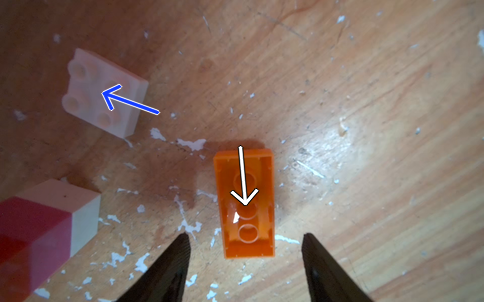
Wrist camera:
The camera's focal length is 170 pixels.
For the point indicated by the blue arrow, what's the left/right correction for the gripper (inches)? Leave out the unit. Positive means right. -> -2.7
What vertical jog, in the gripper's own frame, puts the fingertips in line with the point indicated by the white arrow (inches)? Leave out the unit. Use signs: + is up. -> 0.6
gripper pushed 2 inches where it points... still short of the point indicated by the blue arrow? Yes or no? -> no
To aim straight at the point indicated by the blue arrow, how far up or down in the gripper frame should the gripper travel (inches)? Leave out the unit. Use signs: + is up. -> 2.8
